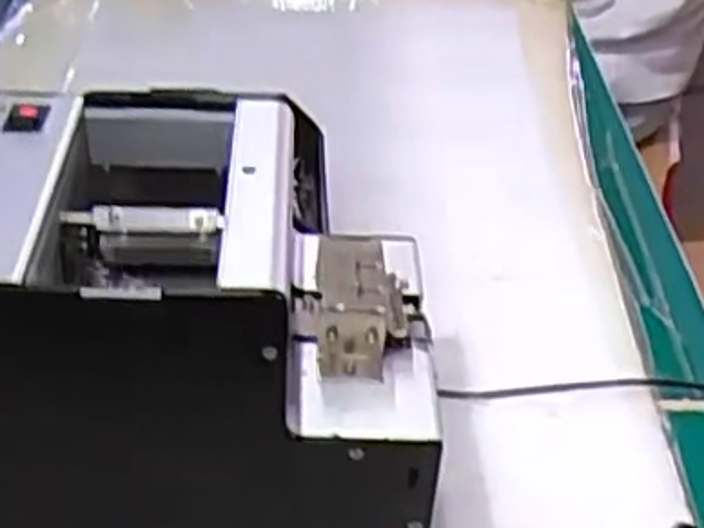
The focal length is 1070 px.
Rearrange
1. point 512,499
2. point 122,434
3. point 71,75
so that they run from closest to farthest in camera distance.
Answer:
1. point 122,434
2. point 512,499
3. point 71,75

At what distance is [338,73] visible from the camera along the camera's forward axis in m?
0.792

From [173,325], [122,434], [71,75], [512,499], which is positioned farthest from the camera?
[71,75]

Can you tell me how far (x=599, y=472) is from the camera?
0.469 metres

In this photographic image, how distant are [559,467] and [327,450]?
139 millimetres

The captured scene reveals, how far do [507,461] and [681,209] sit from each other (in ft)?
6.041

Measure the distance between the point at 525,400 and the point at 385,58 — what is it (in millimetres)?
377

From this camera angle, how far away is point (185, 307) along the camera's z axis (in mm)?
334

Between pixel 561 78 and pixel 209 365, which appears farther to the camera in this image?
pixel 561 78

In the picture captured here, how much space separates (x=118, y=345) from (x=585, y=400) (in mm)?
242

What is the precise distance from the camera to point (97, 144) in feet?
1.413

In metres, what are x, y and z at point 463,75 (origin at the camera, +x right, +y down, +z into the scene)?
(0.081, -0.137, 0.784)

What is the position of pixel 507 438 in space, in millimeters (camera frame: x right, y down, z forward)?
(69, 78, 478)

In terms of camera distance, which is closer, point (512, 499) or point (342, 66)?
point (512, 499)

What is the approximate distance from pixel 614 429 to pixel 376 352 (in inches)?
5.79

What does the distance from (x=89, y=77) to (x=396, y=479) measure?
0.479 metres

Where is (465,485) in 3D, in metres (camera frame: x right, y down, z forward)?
(0.048, 0.094, 0.452)

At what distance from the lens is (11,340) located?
34.1 centimetres

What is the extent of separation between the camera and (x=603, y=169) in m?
0.683

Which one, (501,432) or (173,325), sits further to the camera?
(501,432)

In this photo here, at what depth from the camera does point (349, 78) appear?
78.8 centimetres

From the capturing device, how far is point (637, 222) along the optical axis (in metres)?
0.620

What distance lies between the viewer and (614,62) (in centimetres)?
119.5
